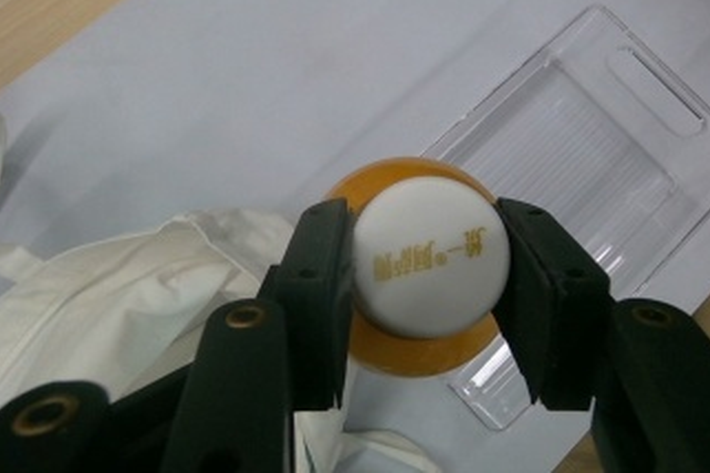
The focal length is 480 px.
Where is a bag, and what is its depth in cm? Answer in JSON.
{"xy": [98, 319], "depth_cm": 27.1}
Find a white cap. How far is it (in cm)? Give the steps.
Position in the image: (430, 235)
Edge pixels: (431, 177), (431, 337)
Apparent size = 337 - 177 = 160 px
Actual size: about 3.0 cm
Depth = focal length * actual size / apparent size = 480 * 3.0 / 160 = 9.0 cm
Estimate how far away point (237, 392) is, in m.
0.055
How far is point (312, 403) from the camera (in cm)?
7.5
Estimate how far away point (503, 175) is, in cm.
38.3
